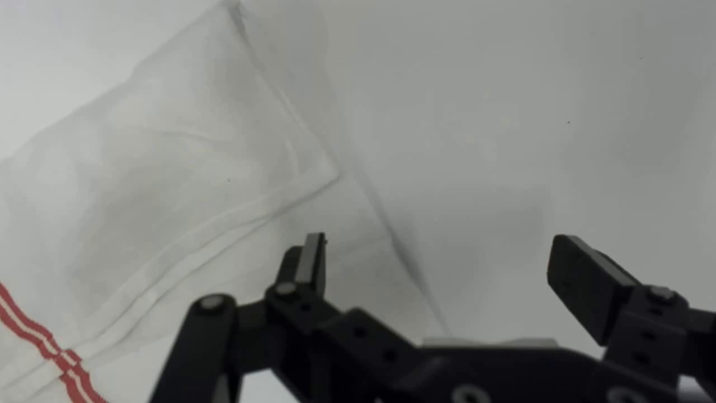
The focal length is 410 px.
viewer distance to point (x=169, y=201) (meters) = 0.245
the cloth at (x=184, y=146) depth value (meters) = 0.231
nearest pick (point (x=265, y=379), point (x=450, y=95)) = point (x=450, y=95)
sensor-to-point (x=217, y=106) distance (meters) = 0.221
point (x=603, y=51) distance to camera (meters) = 0.196
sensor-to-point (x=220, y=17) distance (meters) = 0.204
